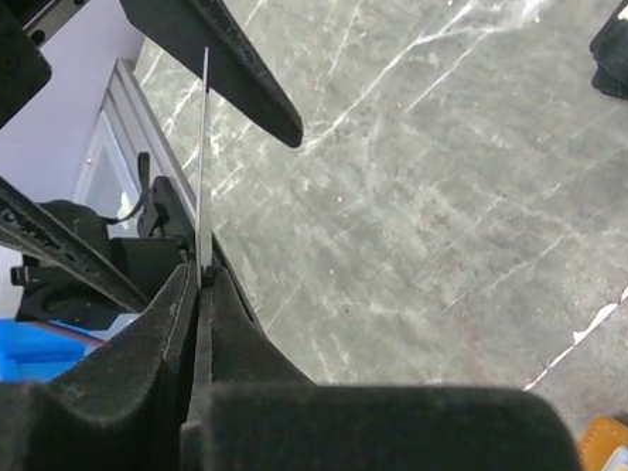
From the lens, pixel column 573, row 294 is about 26.9 cm away.
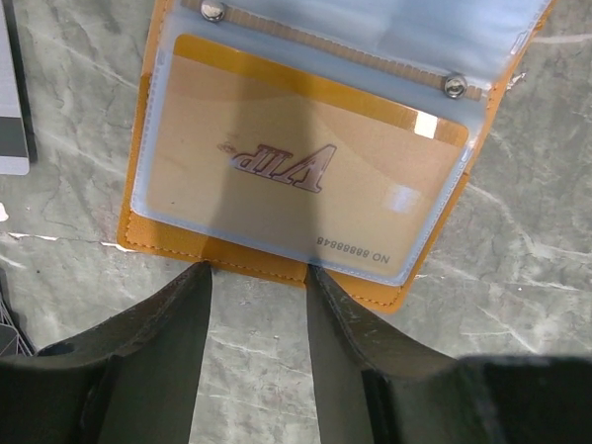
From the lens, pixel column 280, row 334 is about 16.8 cm away.
